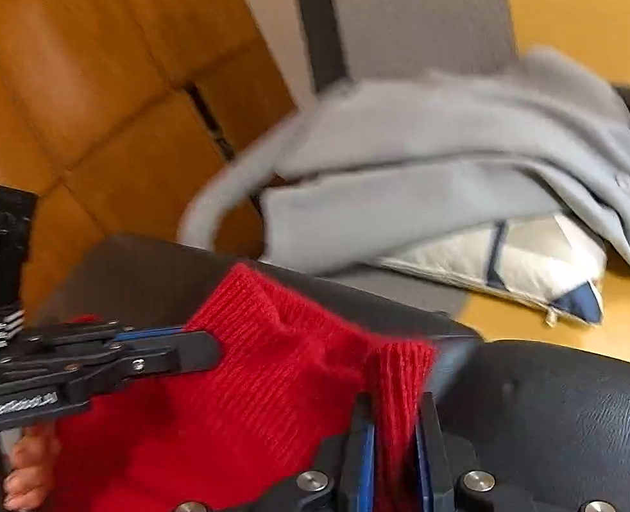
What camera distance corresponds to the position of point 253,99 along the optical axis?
3.921 ft

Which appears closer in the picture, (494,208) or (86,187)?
(494,208)

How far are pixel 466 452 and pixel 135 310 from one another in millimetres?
449

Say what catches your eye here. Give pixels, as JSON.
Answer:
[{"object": "wooden floor", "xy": [7, 62]}]

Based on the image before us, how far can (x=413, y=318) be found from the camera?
0.252 m

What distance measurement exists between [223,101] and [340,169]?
2.416 feet

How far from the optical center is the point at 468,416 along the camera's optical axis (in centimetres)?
17.7

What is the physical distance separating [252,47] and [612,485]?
1353 millimetres

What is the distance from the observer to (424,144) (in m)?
0.476

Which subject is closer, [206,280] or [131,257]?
[206,280]

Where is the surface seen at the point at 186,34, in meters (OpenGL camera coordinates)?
(-0.406, 0.652, -0.999)

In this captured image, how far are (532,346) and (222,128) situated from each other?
1.120 meters

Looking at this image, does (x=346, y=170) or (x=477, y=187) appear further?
(x=346, y=170)

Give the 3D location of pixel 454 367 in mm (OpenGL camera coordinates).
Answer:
(77, -62, -205)

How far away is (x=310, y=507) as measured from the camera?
65 mm

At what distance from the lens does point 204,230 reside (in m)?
0.635

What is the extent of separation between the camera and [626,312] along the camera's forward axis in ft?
1.089

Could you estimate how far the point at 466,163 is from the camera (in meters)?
0.421
